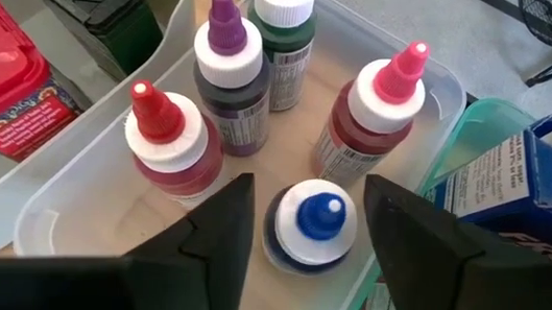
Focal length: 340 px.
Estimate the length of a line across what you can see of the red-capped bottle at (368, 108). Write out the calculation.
Physical span ≈ 3.4 cm
Edges: (339, 94), (410, 130)
Apparent span = √((410 - 339)² + (130 - 94)²) = 80 px
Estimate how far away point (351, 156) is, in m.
0.158
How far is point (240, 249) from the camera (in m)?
0.084
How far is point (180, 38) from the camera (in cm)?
17.8
